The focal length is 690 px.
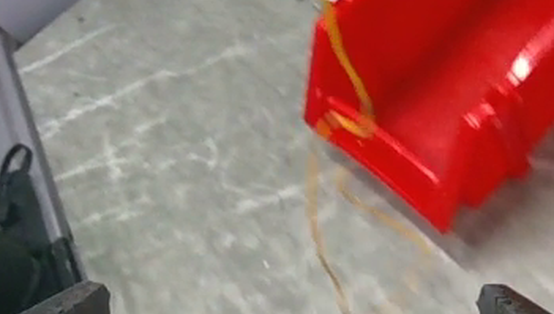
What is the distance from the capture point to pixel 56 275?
1.586ft

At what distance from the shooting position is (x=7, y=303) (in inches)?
17.97

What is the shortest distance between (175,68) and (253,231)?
17.0 centimetres

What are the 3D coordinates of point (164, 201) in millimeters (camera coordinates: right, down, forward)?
(-77, 31, 480)

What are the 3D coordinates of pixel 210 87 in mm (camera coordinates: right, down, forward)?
(-48, -50, 514)

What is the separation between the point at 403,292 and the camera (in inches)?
14.42

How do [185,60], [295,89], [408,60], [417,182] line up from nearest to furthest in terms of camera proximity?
[417,182] → [408,60] → [295,89] → [185,60]

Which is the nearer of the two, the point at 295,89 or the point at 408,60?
the point at 408,60

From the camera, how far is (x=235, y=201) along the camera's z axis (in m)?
0.45

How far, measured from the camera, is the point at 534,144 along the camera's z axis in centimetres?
36.7

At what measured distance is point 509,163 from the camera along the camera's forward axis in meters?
0.34

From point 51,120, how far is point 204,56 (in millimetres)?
149

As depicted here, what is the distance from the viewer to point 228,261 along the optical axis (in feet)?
1.42

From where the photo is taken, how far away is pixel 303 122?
45.7cm

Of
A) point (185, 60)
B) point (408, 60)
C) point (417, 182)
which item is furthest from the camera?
point (185, 60)

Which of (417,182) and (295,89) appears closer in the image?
(417,182)

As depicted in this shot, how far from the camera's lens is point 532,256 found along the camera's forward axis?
1.128ft

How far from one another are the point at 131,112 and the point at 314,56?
20.2 cm

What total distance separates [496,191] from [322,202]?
0.346 ft

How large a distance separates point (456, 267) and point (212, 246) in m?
0.16

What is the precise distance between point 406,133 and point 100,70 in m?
0.29

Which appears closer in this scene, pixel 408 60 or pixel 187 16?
pixel 408 60

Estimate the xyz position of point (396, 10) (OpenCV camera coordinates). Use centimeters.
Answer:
(7.0, -8.4, 40.1)
